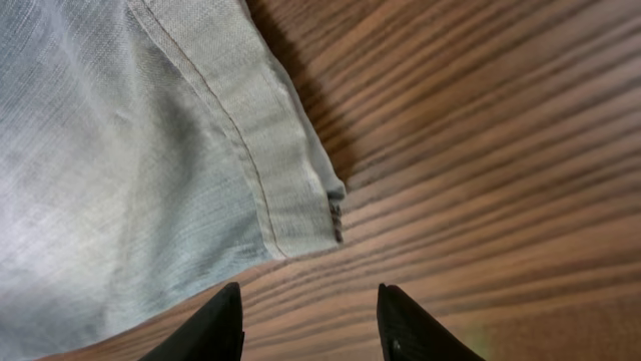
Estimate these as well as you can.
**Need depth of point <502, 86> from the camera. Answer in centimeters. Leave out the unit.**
9.7

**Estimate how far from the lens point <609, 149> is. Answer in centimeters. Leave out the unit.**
10.1

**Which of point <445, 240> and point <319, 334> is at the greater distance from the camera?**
point <319, 334>

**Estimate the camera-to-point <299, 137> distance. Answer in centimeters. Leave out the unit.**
11.2

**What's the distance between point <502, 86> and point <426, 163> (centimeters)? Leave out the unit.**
3.4

